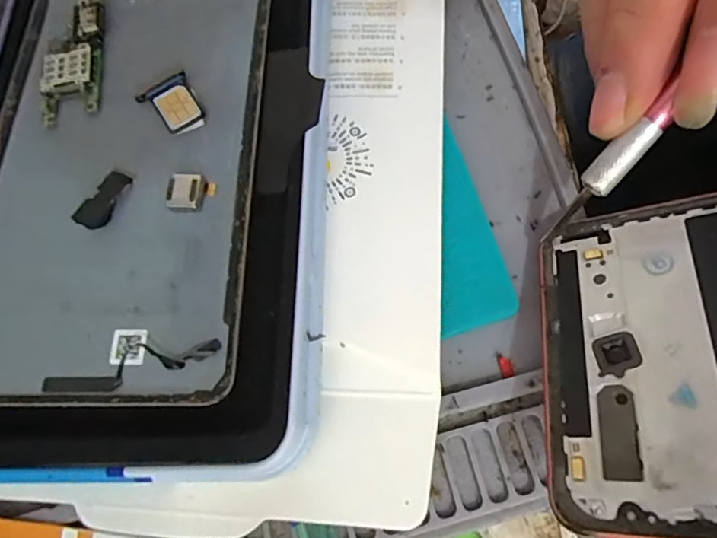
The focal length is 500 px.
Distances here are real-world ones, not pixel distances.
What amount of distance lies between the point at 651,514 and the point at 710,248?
0.06 metres

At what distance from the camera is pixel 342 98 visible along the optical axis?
147mm

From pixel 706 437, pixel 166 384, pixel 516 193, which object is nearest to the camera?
pixel 706 437

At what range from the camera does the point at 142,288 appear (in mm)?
124

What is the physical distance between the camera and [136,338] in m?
0.12

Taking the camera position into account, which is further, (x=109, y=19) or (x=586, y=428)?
(x=109, y=19)

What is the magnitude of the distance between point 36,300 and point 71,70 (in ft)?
0.21

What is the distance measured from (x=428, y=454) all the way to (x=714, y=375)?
62mm

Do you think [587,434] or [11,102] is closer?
[587,434]

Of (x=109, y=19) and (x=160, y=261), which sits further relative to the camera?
(x=109, y=19)

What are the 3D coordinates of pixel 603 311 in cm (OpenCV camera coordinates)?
(5.9, 1.0, 11.8)

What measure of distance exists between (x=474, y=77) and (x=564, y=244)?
2.45 inches

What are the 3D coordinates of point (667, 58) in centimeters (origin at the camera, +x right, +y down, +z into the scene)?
(7.0, -4.8, 10.9)

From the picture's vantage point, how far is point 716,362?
0.325ft

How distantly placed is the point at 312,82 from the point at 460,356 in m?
0.08

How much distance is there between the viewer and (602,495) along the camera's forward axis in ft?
0.33

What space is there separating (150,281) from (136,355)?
18 millimetres

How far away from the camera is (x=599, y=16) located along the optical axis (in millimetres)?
122

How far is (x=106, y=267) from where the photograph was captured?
0.414ft

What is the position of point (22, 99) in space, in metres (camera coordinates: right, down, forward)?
(-0.094, -0.048, 0.144)

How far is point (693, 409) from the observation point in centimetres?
9.7

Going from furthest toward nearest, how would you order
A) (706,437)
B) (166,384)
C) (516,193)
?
(516,193), (166,384), (706,437)

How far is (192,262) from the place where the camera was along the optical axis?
0.12m
